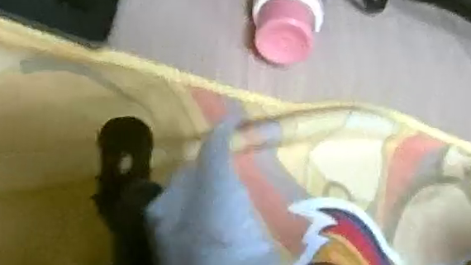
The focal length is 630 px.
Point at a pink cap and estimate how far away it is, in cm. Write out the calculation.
Pixel: (283, 39)
Endpoints: (255, 28), (314, 34)
Size in the image = sqrt((314 - 255)^2 + (34 - 28)^2) = 59 px
Physical size: about 2.7 cm
Distance = focal length * physical size / size in the image = 630 * 2.7 / 59 = 28.8 cm
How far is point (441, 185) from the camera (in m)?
0.337
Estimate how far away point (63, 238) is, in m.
0.201
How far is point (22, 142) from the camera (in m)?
0.205
